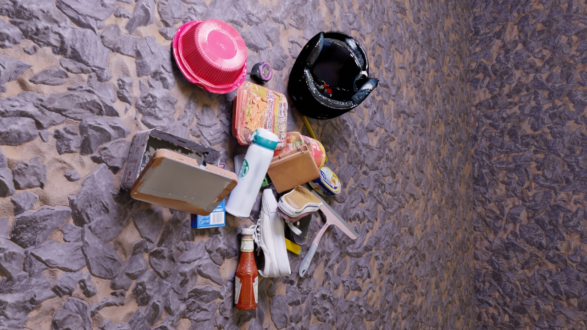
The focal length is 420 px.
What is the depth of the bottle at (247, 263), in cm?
108.9
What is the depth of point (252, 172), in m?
1.01
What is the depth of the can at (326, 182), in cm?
136.9
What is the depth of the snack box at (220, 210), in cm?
101.8
